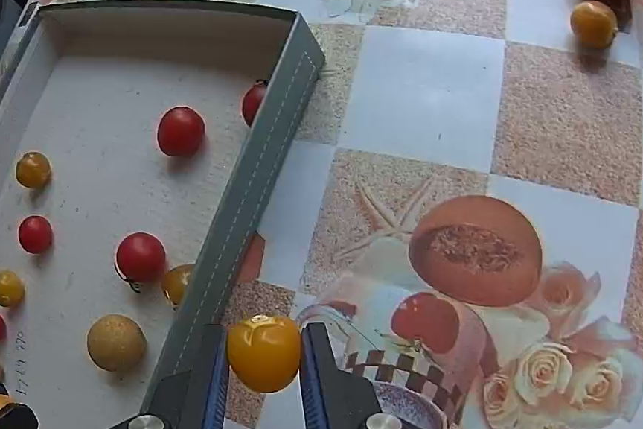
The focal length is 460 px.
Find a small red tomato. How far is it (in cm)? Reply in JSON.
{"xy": [179, 130], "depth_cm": 20.5}
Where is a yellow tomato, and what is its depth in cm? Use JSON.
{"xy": [262, 345], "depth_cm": 11.4}
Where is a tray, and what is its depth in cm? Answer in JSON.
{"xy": [84, 90], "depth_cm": 27.1}
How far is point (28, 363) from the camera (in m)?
0.242
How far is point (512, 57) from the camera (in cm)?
16.6
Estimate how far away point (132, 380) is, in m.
0.209
